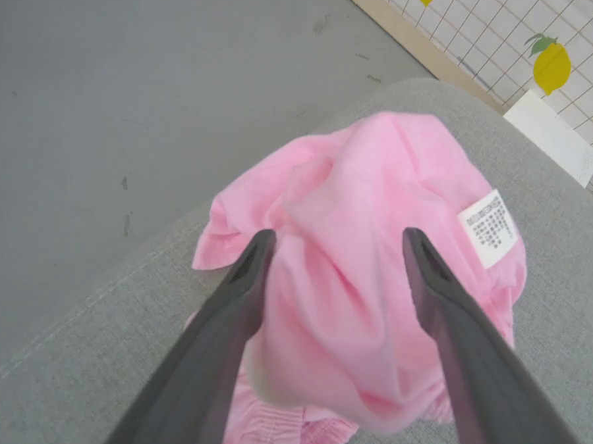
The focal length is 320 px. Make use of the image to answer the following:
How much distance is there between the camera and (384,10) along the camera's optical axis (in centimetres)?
81.7

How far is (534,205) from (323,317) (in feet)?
0.743

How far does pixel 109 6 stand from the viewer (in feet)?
2.405

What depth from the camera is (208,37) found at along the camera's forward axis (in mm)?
738

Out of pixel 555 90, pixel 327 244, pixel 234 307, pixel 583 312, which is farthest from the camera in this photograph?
pixel 555 90

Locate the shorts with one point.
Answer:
(361, 266)

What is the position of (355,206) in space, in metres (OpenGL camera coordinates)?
(0.020, 0.005, -0.107)

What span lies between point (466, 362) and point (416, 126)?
106 mm

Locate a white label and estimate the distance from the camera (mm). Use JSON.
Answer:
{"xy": [489, 229], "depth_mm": 117}

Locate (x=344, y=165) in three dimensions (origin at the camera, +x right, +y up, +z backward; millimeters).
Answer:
(18, 21, -117)

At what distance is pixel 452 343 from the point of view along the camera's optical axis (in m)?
0.067

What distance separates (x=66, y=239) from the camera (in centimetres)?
53.9

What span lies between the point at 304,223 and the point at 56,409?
0.524 feet

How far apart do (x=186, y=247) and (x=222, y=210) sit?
38 mm

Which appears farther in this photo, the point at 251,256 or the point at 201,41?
the point at 201,41

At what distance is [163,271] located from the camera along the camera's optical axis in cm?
19.5

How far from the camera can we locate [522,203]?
23.2cm

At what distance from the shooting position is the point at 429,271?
0.083 meters

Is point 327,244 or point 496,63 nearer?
point 327,244
